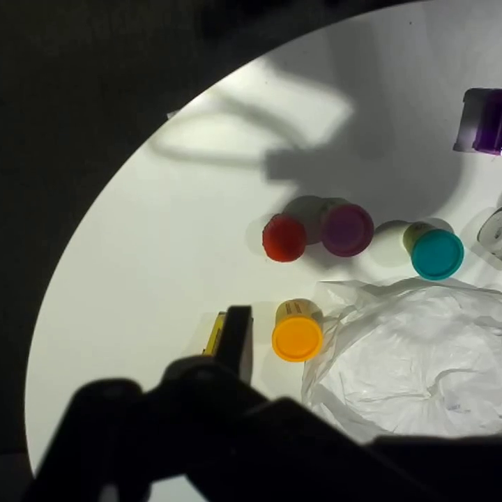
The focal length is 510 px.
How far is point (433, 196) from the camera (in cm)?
52.7
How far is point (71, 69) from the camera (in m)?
1.209
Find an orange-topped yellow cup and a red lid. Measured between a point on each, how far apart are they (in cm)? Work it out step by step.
Orange-topped yellow cup: at (297, 337), depth ≈ 49.9 cm
Red lid: at (284, 231), depth ≈ 49.1 cm
Gap across the image ≈ 10.4 cm
Depth gap = 49.9 - 49.1 = 0.8 cm
Total distance = √(gap across the image² + depth gap²) = √(10.4² + 0.8²) = 10.4 cm
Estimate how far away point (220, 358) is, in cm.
12.5
